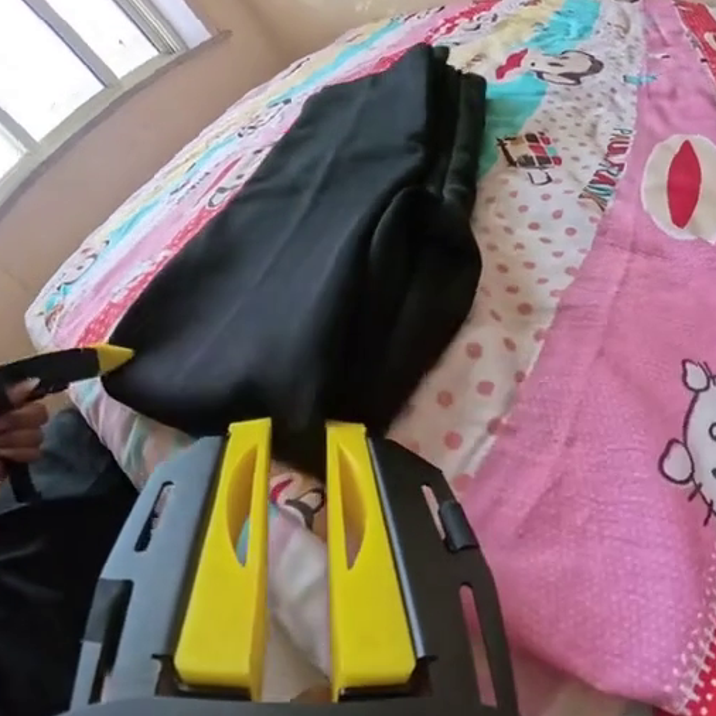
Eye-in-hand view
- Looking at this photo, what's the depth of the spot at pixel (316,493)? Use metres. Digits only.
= 0.159
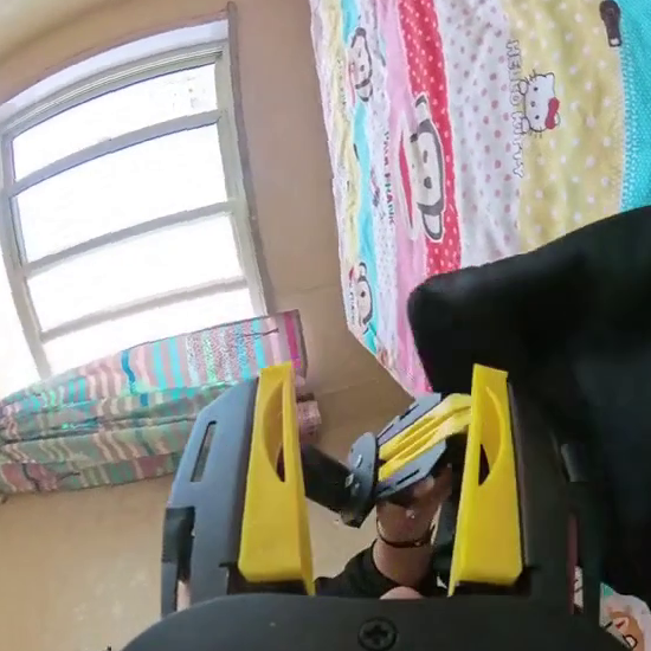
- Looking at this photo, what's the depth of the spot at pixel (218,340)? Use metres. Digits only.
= 1.305
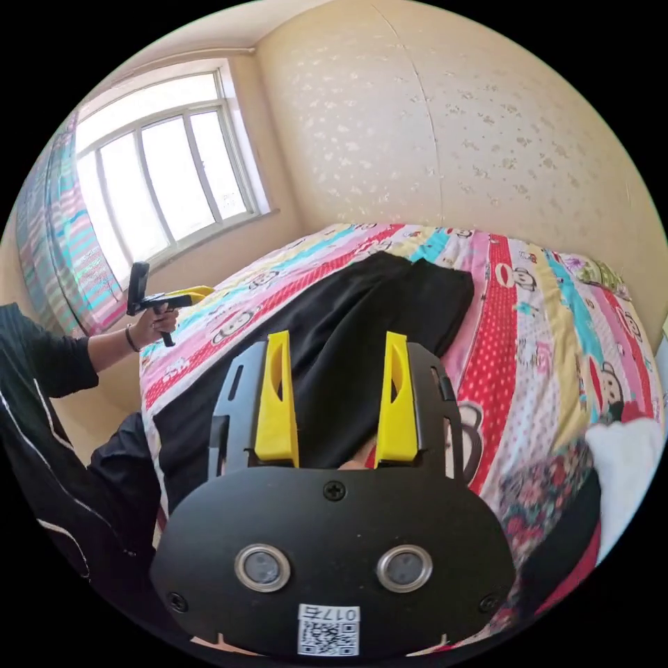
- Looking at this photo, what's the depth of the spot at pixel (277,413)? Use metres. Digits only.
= 0.071
